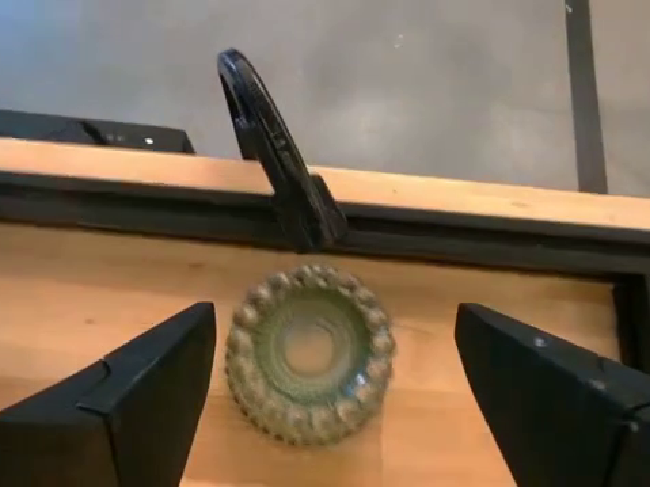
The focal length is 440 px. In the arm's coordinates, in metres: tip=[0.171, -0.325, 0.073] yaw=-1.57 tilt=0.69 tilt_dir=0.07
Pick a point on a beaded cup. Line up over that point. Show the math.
Beaded cup: at (311, 353)
Where the gripper would land: (338, 349)
Gap right in the image ≈ -0.011 m
Gap up in the image ≈ -0.001 m
Image right, in the arm's axes = (cos(yaw), sin(yaw)) = (cos(-1.57), sin(-1.57)) = (0.001, -1.000)
Image up, in the arm's axes = (-sin(yaw), cos(yaw)) = (1.000, 0.001)
Move = gap right × image right + gap up × image up = -0.011 × (0.001, -1.000) + (-0.001) × (1.000, 0.001) = (-0.001, 0.011) m
Target = tip + move = (0.171, -0.325) + (-0.001, 0.011) = (0.170, -0.314) m
Length of the move = √((-0.001)² + 0.011²) = 0.011 m
Lined up to begin with (within 0.02 m)? 0.011 < 0.02, so yes
